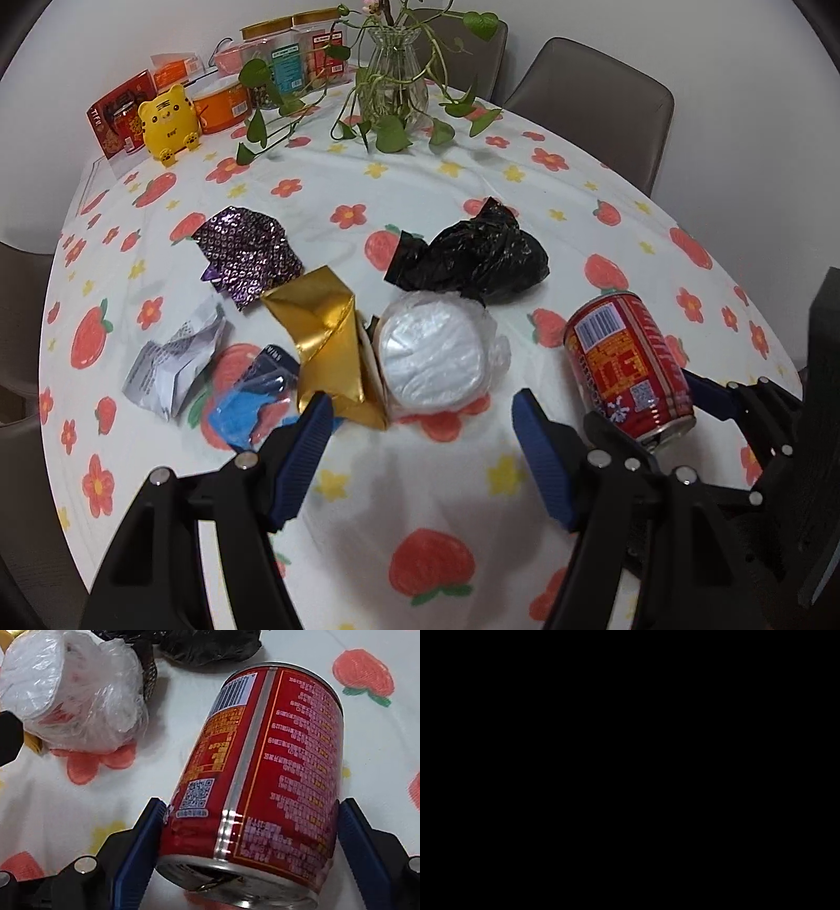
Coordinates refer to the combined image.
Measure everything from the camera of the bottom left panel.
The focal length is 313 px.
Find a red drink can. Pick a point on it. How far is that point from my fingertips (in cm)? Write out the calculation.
Where the fingertips would meet: pixel (254, 810), depth ≈ 12.9 cm
Red drink can: pixel (268, 764), depth ≈ 9.9 cm
Forward = object depth - fingertip depth = 9.9 - 12.9 = -3.0 cm
Right of the fingertips ≈ 0.4 cm
Down from the fingertips ≈ -2.4 cm
Straight-line distance = √(forward² + right² + down²) = √((-3.0)² + 0.4² + (-2.4)²) = 3.9 cm
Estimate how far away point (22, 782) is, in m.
0.163
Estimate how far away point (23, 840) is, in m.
0.144
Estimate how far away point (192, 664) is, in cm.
20.2
